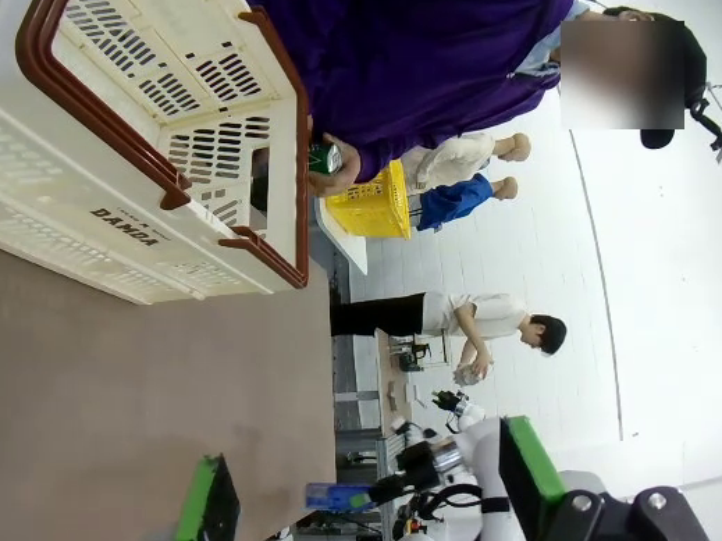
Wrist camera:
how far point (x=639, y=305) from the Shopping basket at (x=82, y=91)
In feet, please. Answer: Approx. 11.6 ft.
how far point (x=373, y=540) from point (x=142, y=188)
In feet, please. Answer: Approx. 6.2 ft.
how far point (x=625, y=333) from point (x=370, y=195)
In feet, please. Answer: Approx. 8.4 ft.
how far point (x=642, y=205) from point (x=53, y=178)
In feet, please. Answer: Approx. 12.0 ft.
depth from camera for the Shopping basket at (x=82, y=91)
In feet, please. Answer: Approx. 0.6 ft.
